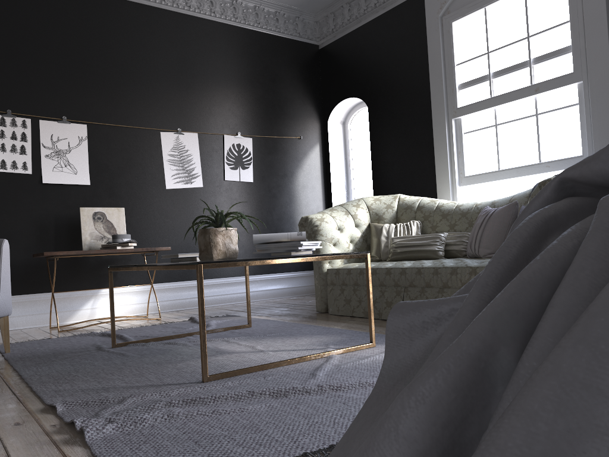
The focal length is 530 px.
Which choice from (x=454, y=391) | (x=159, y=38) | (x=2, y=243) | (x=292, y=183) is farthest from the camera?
(x=292, y=183)

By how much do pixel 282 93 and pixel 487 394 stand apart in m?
6.95

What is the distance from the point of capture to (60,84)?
17.9 feet

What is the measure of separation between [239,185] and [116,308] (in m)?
2.11

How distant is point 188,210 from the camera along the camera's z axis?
20.4 feet

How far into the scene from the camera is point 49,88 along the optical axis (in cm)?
539

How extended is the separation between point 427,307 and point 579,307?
8.8 inches

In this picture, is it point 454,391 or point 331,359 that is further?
point 331,359

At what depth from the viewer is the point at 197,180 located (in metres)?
6.31

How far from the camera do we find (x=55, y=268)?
4697mm

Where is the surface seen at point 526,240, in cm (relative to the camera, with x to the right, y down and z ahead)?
(27, 0, 64)

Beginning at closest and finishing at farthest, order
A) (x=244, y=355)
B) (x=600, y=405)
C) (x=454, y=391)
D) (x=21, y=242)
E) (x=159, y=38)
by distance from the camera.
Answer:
(x=600, y=405)
(x=454, y=391)
(x=244, y=355)
(x=21, y=242)
(x=159, y=38)

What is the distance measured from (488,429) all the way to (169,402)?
1801mm

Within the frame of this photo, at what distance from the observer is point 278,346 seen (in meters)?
3.30

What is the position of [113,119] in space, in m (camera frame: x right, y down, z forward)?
(-2.09, -1.30, 5.76)

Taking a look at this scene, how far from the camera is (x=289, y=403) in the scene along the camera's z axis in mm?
2027

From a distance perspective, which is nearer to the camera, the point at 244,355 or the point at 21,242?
the point at 244,355

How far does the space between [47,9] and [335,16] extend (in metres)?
3.58

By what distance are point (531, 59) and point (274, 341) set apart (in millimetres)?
3562

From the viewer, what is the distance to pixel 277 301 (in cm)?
640

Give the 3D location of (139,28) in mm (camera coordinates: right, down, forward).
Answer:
(-1875, -2386, 5990)

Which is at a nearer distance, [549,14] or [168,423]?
[168,423]

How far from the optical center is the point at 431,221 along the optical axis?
16.7ft
